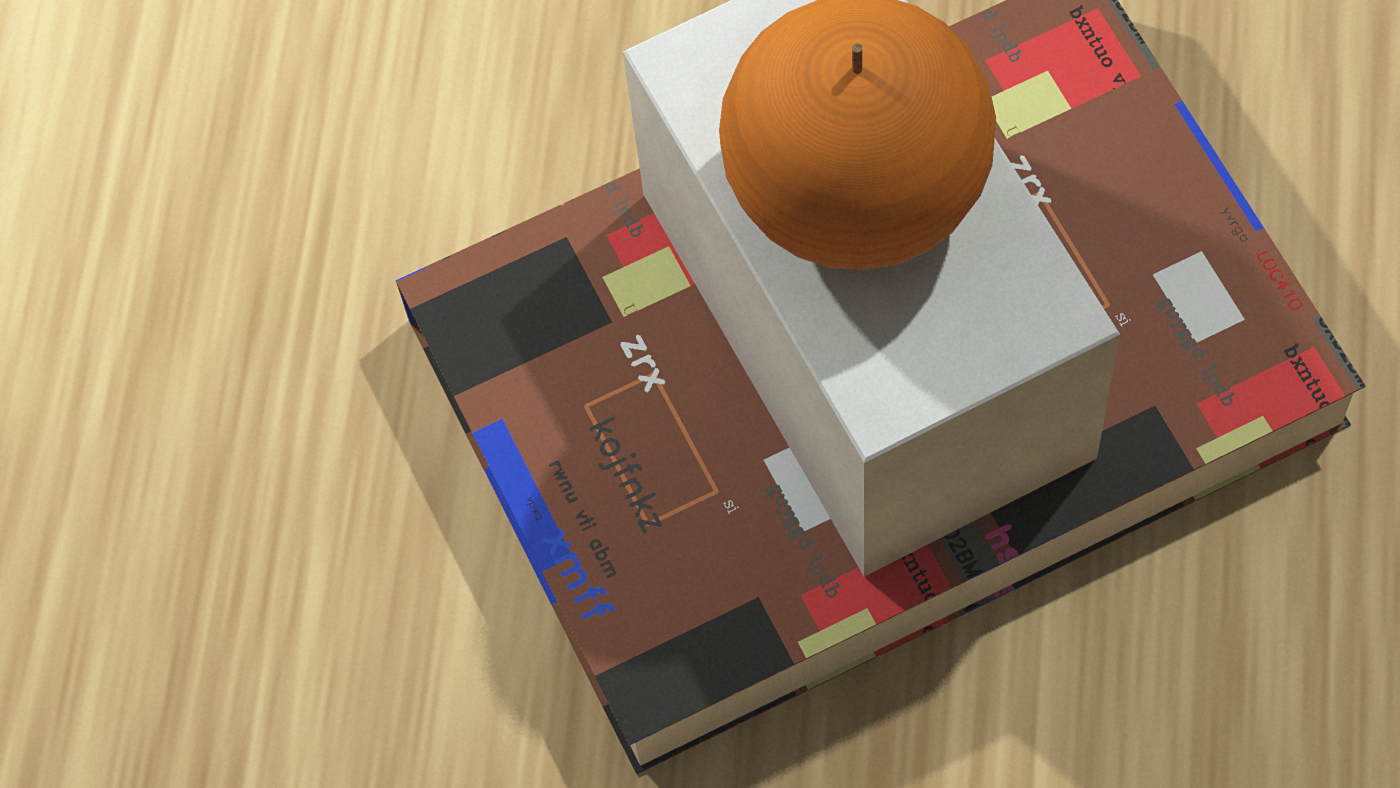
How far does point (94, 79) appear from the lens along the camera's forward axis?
94.1 cm

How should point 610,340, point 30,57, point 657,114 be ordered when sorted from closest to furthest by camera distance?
point 657,114
point 610,340
point 30,57

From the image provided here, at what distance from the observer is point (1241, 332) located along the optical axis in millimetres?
856

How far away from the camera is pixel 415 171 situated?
3.025 feet

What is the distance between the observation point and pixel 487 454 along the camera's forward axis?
2.798ft

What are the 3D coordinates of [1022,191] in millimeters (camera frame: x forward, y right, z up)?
(783, 83, 52)

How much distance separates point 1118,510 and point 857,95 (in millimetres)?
178

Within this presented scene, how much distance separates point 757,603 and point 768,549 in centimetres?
1.6

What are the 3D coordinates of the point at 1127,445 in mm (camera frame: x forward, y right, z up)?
(844, 119, -14)

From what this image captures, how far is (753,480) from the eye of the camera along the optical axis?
0.846 meters

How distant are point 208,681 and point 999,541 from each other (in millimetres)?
227

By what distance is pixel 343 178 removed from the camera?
92.2 cm

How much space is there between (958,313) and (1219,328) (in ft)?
0.391

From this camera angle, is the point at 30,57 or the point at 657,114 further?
the point at 30,57

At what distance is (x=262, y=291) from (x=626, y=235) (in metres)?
0.115

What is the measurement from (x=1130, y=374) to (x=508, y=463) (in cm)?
17.6

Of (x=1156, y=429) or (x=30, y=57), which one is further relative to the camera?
(x=30, y=57)

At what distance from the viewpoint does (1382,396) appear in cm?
87.7

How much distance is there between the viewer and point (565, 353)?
2.835 ft

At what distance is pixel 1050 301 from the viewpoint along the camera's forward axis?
0.770 m

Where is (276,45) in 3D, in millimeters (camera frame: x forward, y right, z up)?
(942, -131, 108)

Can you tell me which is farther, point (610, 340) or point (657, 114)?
point (610, 340)

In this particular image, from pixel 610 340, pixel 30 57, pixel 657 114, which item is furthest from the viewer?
pixel 30 57
